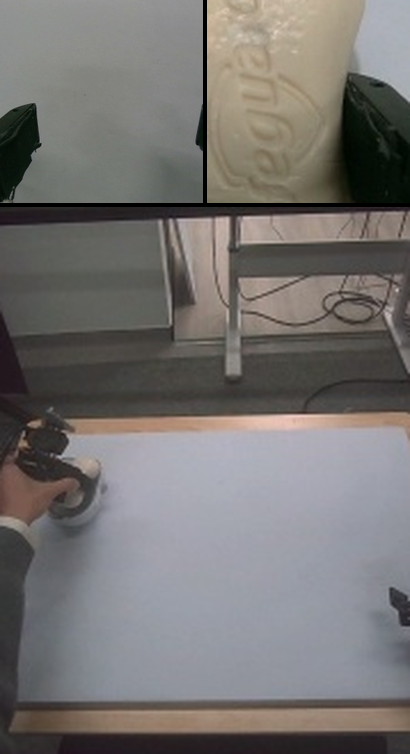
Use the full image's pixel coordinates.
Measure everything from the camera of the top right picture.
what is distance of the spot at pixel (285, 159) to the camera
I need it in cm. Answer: Roughly 8 centimetres from the viewpoint.
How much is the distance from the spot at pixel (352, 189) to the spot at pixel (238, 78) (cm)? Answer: Approximately 3 centimetres.
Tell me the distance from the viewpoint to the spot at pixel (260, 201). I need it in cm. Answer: Somewhere near 8 centimetres.
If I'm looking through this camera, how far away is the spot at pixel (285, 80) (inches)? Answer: Maybe 3 inches.
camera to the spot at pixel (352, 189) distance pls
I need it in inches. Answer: 4 inches from the camera.
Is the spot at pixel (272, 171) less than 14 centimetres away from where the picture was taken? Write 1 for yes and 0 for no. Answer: 1
